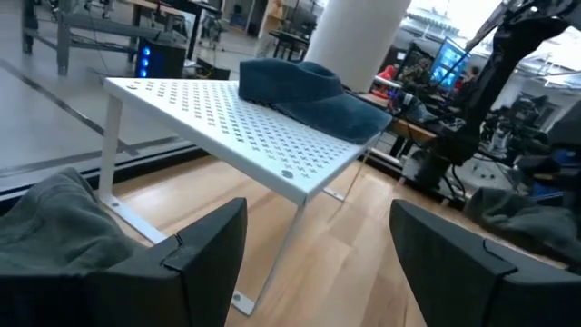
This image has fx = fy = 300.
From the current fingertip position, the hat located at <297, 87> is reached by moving 0.5 cm left, 2.2 cm up and 28.8 cm forward.
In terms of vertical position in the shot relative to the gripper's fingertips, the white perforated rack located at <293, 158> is further up.
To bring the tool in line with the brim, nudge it right.
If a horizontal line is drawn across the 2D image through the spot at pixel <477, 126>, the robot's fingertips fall below it.
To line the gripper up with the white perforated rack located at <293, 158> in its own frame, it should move 1.0 cm left and 2.7 cm down.
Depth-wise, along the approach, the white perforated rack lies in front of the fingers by 15.0 cm.
